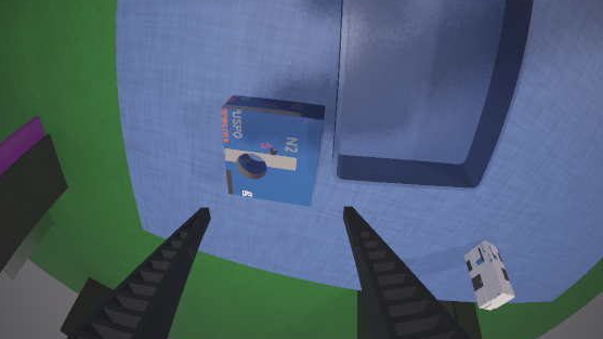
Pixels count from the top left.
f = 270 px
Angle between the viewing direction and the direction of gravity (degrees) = 37 degrees
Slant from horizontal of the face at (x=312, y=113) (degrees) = 89 degrees
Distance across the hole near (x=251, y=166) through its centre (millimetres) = 26 mm
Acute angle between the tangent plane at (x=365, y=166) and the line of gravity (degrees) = 0 degrees
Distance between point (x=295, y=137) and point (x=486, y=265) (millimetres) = 273 mm
